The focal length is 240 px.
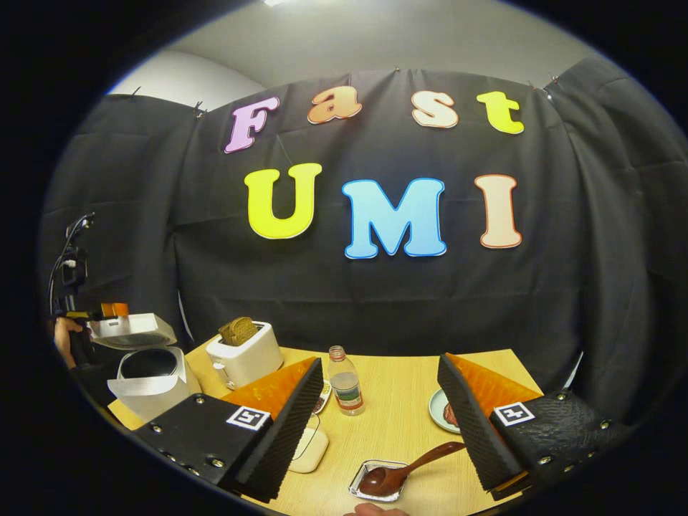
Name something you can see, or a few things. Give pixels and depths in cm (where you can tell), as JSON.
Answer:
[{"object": "small plate", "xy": [444, 411], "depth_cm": 34.6}, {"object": "counter", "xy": [412, 423], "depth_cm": 34.4}, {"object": "toaster", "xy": [246, 352], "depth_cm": 49.2}, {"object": "water bottle", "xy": [346, 390]}, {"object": "rice cooker", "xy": [148, 383]}, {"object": "small clear dish", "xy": [356, 481]}]

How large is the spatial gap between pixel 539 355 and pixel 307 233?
105.3cm

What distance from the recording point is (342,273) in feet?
2.494

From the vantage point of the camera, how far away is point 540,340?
0.583 m

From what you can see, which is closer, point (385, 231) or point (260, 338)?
point (260, 338)

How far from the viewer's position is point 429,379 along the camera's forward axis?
49.0 cm

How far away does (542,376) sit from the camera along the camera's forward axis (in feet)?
1.857

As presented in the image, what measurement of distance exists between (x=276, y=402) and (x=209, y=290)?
1003 millimetres

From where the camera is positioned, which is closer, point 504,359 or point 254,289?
point 504,359

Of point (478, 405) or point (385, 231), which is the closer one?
point (478, 405)

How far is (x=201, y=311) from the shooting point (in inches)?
36.18

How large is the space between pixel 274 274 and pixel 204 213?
1.578ft

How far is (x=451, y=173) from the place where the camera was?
66.6 centimetres

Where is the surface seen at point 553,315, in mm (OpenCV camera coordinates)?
(777, 249, 568)

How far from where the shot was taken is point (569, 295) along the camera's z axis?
0.545 meters

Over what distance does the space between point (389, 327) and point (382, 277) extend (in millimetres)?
194

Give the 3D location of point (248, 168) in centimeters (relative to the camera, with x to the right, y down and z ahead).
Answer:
(-40.6, -41.3, 82.2)

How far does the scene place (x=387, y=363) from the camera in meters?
0.599
